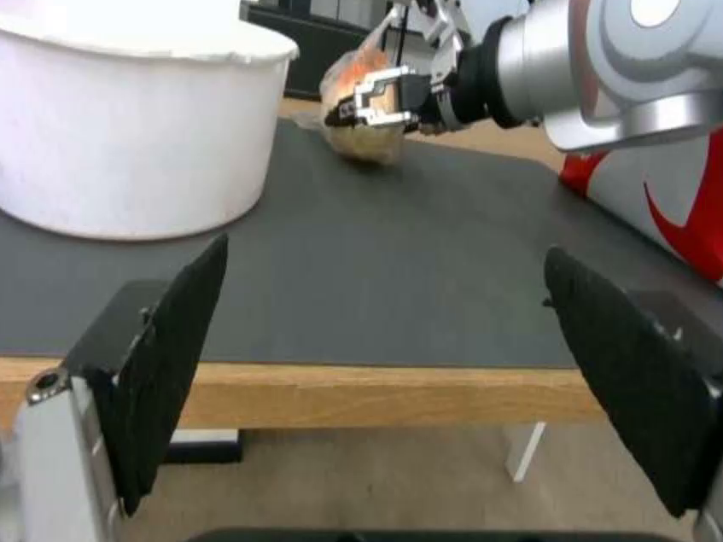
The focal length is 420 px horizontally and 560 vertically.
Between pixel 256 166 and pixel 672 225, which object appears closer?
pixel 256 166

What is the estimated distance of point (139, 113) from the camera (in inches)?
8.79

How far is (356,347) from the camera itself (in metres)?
0.234

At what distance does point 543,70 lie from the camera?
0.990 ft

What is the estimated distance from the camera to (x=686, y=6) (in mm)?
234

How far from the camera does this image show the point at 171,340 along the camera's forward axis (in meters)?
0.094

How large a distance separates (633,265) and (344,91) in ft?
1.022

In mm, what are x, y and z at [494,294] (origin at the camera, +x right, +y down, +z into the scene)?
(96, 13, 301)

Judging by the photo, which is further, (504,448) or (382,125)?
(504,448)

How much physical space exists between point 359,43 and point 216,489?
3.086ft

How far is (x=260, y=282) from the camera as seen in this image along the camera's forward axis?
10.17 inches

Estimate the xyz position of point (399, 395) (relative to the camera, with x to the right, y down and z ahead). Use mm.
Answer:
(21, 52, 231)

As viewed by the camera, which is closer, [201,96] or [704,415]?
[704,415]

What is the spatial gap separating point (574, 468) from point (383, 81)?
1385 mm

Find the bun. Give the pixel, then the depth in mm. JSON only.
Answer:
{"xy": [363, 134], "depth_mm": 432}

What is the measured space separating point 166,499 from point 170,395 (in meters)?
1.163

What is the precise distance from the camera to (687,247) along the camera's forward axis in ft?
1.284

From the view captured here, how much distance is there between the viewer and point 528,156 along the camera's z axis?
659mm
